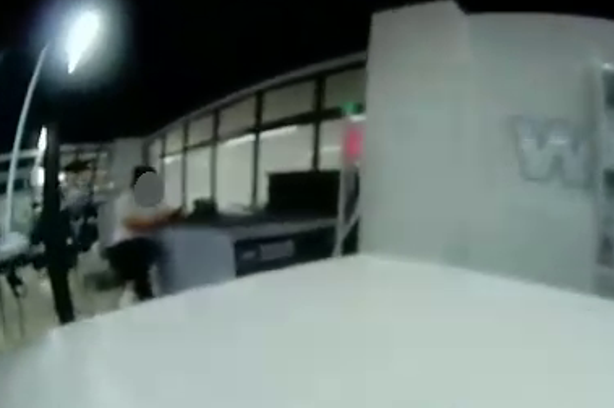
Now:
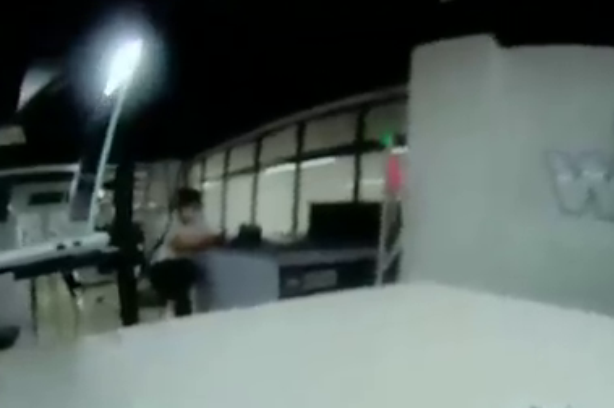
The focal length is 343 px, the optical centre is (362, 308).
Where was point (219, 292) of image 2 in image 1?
[177, 269]
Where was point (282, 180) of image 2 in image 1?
[241, 152]
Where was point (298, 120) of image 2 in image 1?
[257, 91]
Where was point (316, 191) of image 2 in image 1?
[275, 162]
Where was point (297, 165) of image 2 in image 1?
[256, 136]
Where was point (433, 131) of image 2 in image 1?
[393, 99]
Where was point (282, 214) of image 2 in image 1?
[242, 186]
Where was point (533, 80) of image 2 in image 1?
[498, 47]
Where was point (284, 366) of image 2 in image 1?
[193, 365]
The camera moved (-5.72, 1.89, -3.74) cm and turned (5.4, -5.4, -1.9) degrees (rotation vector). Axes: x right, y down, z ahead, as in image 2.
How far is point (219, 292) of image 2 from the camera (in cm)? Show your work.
Match in image 1: (177, 269)
Lens distortion: too large to triangulate
Estimated depth ≈ 229.0 cm
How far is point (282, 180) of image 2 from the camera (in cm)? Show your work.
Match in image 1: (241, 152)
Lens distortion: too large to triangulate
Estimated depth ≈ 407.4 cm
